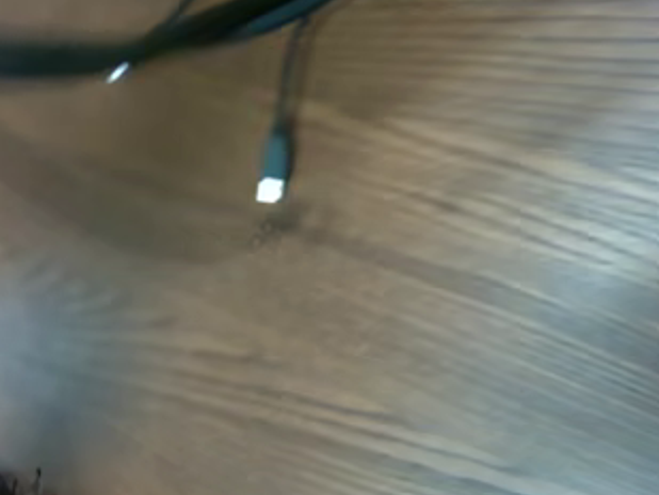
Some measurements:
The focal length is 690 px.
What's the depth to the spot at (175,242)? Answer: 48.2 centimeters
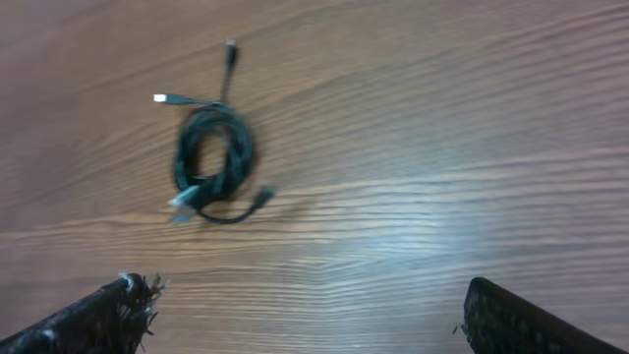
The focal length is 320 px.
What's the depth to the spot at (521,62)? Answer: 28.7 centimeters
